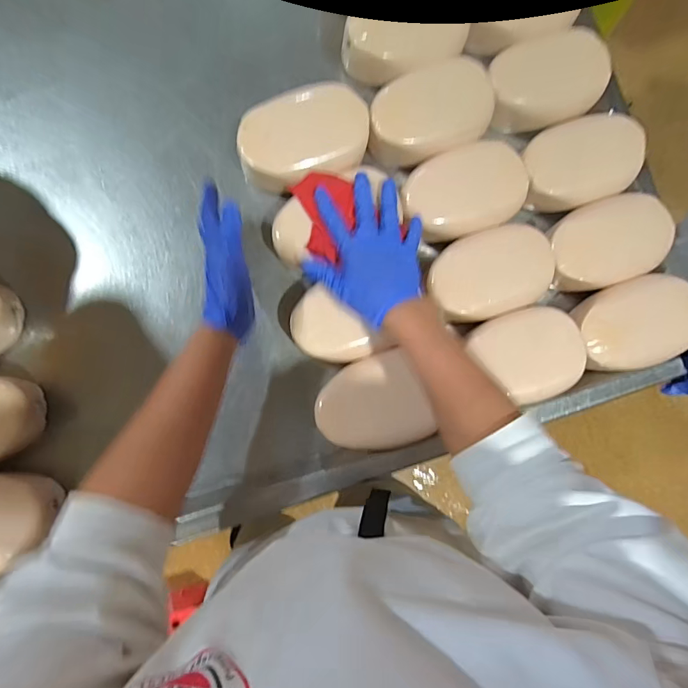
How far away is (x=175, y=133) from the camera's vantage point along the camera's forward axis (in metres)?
0.54

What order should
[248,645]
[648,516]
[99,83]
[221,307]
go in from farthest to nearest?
1. [99,83]
2. [221,307]
3. [648,516]
4. [248,645]

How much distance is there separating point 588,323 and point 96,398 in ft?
1.91

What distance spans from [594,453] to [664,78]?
1.36 metres

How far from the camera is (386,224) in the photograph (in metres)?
0.48

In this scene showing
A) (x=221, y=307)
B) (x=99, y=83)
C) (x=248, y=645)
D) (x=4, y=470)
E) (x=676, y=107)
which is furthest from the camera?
(x=676, y=107)

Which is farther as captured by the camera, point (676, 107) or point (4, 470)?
point (676, 107)

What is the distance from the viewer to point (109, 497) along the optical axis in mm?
336

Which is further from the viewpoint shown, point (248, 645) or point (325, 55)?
point (325, 55)

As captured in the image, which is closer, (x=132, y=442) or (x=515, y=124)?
(x=132, y=442)

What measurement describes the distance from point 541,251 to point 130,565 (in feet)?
1.63

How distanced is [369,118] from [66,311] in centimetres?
41.3

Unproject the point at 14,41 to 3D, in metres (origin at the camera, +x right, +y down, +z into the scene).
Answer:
(-0.389, -0.356, 0.528)

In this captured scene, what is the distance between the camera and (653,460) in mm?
1388

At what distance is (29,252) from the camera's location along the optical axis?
20.29 inches

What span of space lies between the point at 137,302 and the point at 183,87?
10.59 inches

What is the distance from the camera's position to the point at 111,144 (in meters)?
0.53

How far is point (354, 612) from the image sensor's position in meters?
0.22

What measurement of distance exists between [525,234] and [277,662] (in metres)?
0.47

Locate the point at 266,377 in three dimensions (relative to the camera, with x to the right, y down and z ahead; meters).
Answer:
(-0.092, 0.040, 0.534)

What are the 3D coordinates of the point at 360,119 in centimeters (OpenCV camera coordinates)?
(1.8, -25.3, 50.3)

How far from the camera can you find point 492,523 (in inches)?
13.24

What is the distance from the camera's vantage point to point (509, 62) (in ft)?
1.76
